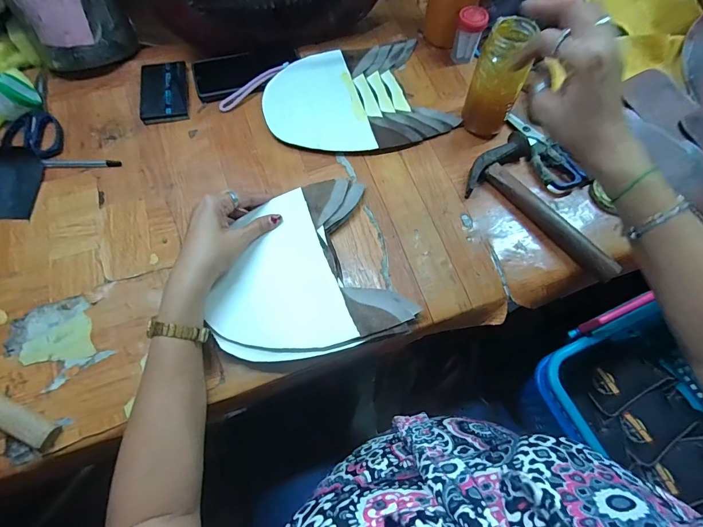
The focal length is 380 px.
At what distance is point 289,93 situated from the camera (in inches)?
22.03

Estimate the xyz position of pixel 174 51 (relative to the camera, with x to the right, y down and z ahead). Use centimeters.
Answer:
(-28.4, -34.0, 60.5)

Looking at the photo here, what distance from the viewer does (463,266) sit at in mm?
456

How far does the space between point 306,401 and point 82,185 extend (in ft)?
1.453

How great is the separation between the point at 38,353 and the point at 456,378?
0.547m

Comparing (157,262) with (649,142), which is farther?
(649,142)

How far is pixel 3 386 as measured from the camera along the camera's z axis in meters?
0.389

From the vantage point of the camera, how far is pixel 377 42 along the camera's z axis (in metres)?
0.637

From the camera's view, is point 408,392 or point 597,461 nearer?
point 597,461

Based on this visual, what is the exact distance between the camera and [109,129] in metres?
0.548

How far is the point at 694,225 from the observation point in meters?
0.325

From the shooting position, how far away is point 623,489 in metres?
0.235

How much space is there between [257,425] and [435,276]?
34.9 centimetres

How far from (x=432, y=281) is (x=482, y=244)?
8.2cm

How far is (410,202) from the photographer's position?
1.624 ft

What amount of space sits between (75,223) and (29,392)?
0.203 meters

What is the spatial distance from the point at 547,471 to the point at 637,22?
2.225 ft

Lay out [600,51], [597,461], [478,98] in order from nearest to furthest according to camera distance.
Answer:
[597,461] < [600,51] < [478,98]

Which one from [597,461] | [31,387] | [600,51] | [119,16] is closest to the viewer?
[597,461]

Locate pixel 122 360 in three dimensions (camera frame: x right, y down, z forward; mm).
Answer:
(-243, 103, 401)

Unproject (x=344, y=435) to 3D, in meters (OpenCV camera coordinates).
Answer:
(-0.011, 0.275, 0.602)

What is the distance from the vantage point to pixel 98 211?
0.485 meters
